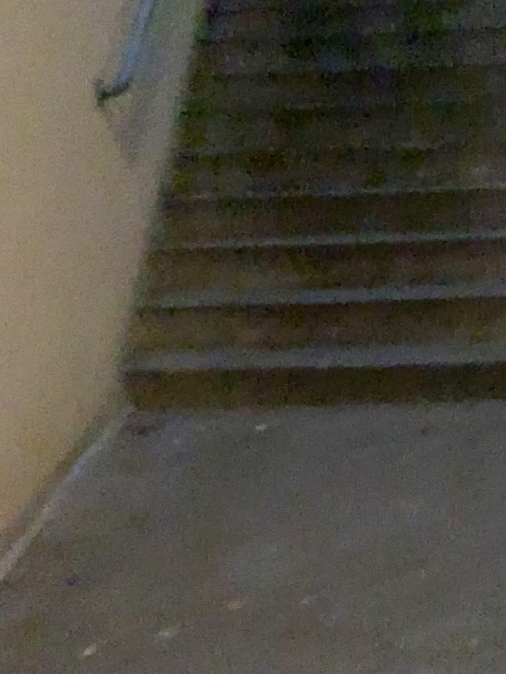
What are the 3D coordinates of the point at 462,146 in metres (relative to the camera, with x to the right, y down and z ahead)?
(0.89, -0.81, 4.88)

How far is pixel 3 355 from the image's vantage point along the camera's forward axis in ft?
8.36

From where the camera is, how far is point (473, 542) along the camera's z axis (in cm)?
243

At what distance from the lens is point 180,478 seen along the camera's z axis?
9.94ft

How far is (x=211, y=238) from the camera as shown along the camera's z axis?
445 cm

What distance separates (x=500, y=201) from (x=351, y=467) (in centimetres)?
190

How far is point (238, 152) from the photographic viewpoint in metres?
4.94

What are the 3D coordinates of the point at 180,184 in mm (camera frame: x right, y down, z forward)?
(-294, -619, 4754)

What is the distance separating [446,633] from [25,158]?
1496 millimetres

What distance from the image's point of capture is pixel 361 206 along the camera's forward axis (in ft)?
15.0

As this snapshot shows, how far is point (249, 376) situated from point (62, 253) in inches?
36.6

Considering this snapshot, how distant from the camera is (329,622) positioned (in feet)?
6.91

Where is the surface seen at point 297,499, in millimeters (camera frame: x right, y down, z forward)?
(109, 399, 2802)

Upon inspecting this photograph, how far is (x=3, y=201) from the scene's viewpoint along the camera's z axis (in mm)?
2592

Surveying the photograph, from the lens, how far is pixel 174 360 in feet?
12.6
